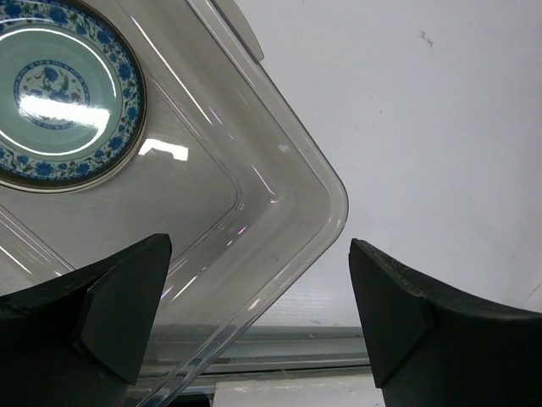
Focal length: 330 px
* **true distance the teal plate at (58, 93) to the bin at (325, 195) (cm):** 24
* **the teal plate at (58, 93) distance from viewpoint (cm):** 26
* **nearer item, the point at (450, 260) vs the bin at (325, 195):** bin at (325, 195)
* **camera-nearest of the point at (255, 305) and the point at (31, 309):** point at (31, 309)
* **measured depth of the point at (464, 258) (cm):** 49
